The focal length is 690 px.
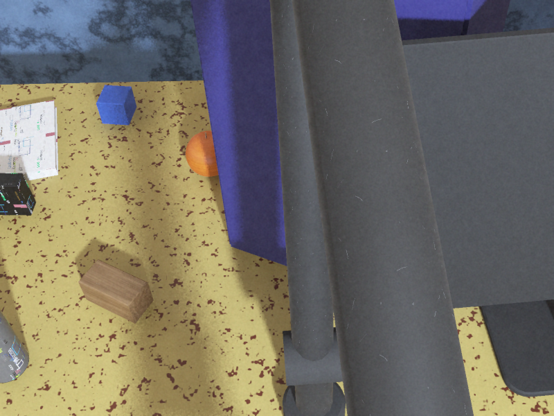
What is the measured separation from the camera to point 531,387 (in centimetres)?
79.0

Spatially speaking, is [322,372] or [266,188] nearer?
[322,372]

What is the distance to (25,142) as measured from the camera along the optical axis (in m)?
1.093

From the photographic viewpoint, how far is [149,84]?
119.9 cm

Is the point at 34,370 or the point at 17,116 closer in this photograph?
the point at 34,370

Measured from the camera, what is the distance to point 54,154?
107.1 centimetres

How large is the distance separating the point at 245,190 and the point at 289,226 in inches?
11.37

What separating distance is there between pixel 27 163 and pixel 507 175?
2.435ft

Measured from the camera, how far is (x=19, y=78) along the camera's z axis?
1621 mm

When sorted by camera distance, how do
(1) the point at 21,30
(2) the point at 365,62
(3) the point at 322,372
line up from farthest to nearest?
(1) the point at 21,30
(3) the point at 322,372
(2) the point at 365,62

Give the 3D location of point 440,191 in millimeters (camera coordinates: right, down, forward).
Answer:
(150, -16, 630)

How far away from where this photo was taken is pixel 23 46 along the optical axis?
155.1cm

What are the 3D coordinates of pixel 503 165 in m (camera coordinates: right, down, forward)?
(0.202, -0.038, 0.610)

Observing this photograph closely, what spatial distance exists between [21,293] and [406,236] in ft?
2.627

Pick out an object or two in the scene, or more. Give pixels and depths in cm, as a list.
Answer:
- cube [116, 105]: 110.0 cm
- block [116, 290]: 86.4 cm

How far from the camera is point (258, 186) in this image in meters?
0.829

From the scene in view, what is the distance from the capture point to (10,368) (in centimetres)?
81.7

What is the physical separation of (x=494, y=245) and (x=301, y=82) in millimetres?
329
